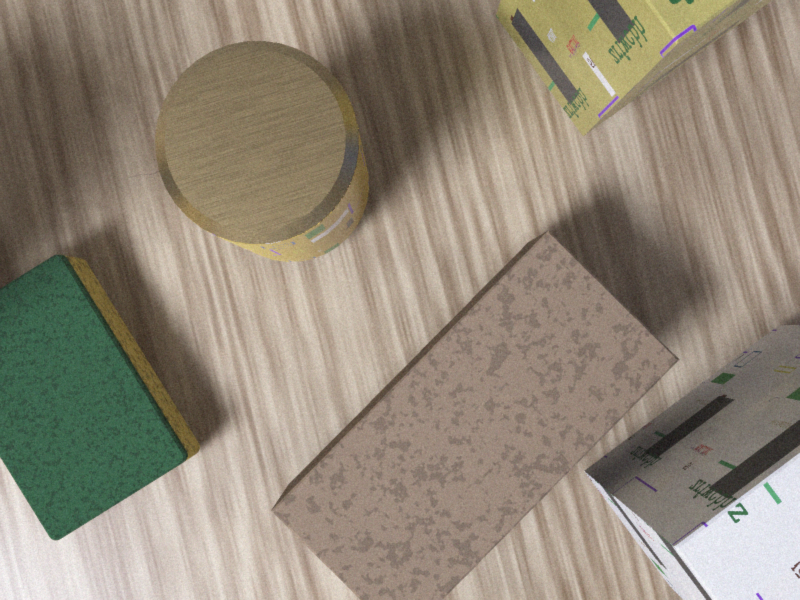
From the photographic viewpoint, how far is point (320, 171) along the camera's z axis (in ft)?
1.15

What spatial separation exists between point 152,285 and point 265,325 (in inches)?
2.03

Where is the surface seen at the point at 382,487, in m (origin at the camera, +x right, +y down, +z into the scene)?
(-0.006, 0.069, 0.404)

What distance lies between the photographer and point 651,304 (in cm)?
47.1

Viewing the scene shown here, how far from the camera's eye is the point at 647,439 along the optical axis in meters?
0.44

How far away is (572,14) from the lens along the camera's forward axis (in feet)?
1.24

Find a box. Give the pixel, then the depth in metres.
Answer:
(474,429), 0.405 metres

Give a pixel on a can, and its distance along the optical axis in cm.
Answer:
[264,151], 34.9 cm

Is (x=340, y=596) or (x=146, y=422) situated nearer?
(x=146, y=422)

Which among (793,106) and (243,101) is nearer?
(243,101)

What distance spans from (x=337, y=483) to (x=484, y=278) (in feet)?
0.39

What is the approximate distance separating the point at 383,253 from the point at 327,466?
0.11 metres

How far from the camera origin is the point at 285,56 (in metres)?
0.35

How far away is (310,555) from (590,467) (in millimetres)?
126

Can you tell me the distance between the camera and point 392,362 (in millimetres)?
470

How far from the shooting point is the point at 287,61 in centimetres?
35.0

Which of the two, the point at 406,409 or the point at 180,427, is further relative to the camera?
the point at 180,427

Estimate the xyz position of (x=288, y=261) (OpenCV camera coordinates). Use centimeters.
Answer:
(-4.7, -1.6, 46.3)

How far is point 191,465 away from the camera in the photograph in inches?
18.49
